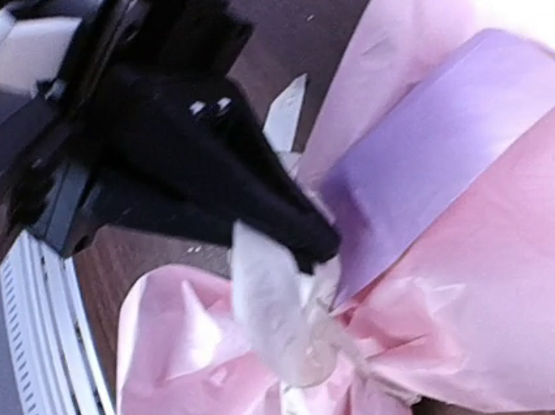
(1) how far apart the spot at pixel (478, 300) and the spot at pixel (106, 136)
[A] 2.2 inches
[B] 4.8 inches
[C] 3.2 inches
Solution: B
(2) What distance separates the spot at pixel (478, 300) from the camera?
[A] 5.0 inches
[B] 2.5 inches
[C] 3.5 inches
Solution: A
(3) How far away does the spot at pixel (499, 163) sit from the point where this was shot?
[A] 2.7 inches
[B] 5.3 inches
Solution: B
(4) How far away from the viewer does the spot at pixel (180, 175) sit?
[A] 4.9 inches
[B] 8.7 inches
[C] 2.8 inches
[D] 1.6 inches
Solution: A
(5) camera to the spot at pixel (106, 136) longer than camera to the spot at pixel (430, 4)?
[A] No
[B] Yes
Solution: A
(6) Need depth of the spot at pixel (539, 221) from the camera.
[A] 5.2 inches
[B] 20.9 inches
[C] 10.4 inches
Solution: A
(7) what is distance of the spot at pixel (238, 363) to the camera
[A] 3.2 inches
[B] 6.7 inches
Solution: B
